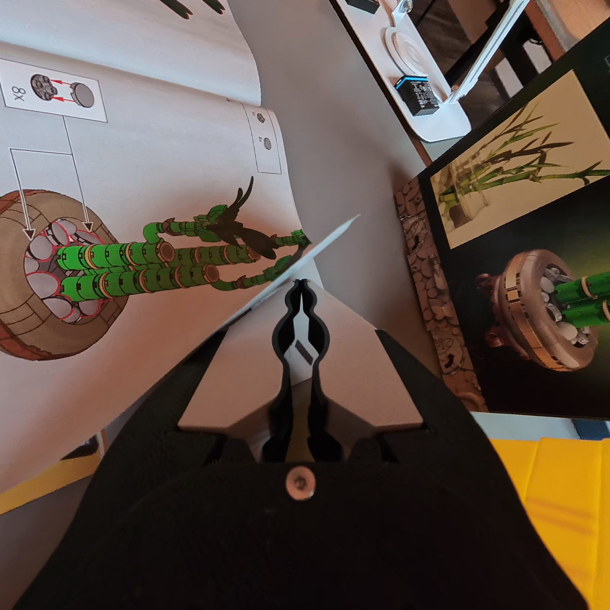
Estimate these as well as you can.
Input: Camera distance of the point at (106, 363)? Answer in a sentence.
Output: From the lens, the point at (106, 363) is about 10.6 centimeters away.
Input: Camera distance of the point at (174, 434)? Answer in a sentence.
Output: From the lens, the point at (174, 434) is about 6.3 centimeters away.
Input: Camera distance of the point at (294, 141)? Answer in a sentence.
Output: From the lens, the point at (294, 141) is about 19.4 centimeters away.
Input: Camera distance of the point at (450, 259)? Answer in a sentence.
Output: From the lens, the point at (450, 259) is about 19.0 centimeters away.
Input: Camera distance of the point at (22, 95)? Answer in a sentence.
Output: From the lens, the point at (22, 95) is about 11.7 centimeters away.
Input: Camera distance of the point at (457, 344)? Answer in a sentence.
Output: From the lens, the point at (457, 344) is about 18.7 centimeters away.
